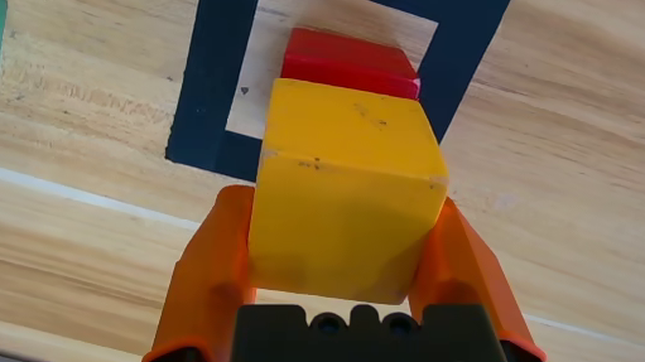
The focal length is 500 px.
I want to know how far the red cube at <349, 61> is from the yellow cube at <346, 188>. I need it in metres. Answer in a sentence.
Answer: The 3D distance between the red cube at <349, 61> and the yellow cube at <346, 188> comes to 0.054 metres.
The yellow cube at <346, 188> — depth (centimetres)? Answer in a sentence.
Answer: The range from the camera to the yellow cube at <346, 188> is 10.7 centimetres.
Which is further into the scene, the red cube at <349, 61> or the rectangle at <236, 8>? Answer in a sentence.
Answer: Out of the red cube at <349, 61> and the rectangle at <236, 8>, the one further from the camera is the rectangle.
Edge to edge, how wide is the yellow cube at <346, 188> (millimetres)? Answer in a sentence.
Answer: Side to side, the width of the yellow cube at <346, 188> is about 41 millimetres.
